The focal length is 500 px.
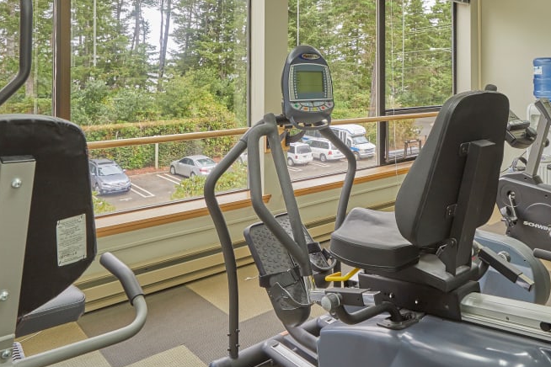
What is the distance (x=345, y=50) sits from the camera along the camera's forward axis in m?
4.35

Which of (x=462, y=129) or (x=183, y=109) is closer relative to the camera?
(x=462, y=129)

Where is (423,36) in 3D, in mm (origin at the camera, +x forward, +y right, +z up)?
(5085, 1477, 1479)

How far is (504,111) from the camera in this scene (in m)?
1.70

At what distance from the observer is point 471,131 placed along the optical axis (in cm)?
161

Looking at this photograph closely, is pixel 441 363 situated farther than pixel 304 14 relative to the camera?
No

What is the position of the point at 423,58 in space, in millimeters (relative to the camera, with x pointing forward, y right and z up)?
(5116, 1482, 1265)

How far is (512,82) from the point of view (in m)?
5.46

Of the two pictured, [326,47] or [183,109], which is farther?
[326,47]

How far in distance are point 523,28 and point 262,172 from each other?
3.48 metres

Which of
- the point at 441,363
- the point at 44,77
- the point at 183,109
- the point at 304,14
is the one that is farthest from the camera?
the point at 304,14

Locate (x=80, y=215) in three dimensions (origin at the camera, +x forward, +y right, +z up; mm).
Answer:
(1043, -412, -66)

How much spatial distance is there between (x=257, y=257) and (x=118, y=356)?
2.72 ft

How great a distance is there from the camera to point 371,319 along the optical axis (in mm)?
1828

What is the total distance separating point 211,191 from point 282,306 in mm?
543

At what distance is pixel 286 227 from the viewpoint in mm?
2420

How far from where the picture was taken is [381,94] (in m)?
4.70

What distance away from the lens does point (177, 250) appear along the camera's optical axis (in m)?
3.15

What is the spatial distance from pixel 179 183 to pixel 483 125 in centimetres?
218

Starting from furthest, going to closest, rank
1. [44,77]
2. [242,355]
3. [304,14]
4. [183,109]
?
[304,14] → [183,109] → [44,77] → [242,355]

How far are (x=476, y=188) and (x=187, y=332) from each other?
1.62m

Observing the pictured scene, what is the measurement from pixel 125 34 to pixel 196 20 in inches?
21.7

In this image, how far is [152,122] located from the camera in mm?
3143
